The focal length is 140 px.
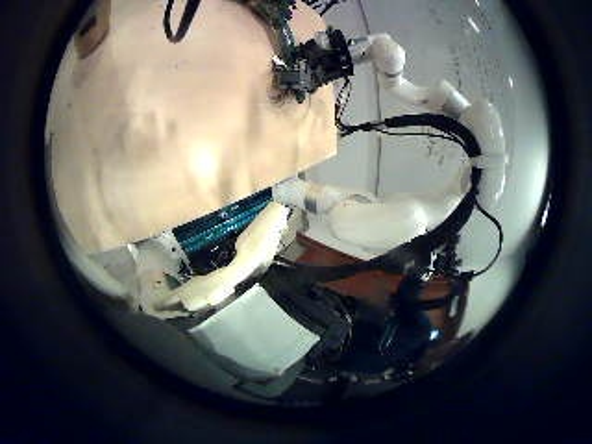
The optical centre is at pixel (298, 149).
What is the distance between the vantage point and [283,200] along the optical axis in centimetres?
45.8

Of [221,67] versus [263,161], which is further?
[263,161]

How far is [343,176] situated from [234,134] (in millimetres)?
1155

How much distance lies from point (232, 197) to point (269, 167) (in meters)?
0.132

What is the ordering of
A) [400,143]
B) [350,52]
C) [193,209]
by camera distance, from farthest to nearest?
[400,143]
[350,52]
[193,209]

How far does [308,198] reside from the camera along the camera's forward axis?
40.0cm

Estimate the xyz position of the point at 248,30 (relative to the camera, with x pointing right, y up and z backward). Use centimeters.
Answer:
(-13.7, 33.2, -29.8)

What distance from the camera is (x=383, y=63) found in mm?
290

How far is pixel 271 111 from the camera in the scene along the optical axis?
39.1 cm

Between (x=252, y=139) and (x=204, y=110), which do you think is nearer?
(x=204, y=110)

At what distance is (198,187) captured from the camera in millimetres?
251

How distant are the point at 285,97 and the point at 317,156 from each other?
283mm

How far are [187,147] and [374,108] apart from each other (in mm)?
1144

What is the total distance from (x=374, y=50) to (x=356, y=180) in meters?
1.096

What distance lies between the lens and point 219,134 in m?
0.282

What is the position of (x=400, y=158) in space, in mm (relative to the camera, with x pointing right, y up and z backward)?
(775, -62, -911)

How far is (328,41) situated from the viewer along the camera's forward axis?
316 millimetres

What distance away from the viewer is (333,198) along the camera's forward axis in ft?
1.170

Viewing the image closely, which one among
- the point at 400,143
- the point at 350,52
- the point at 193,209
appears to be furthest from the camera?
the point at 400,143

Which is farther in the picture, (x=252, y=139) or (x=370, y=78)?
(x=370, y=78)

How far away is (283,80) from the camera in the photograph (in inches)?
13.73

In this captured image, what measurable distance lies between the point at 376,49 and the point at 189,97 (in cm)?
45.0

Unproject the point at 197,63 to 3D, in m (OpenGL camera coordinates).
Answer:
(-0.212, 0.181, -0.222)
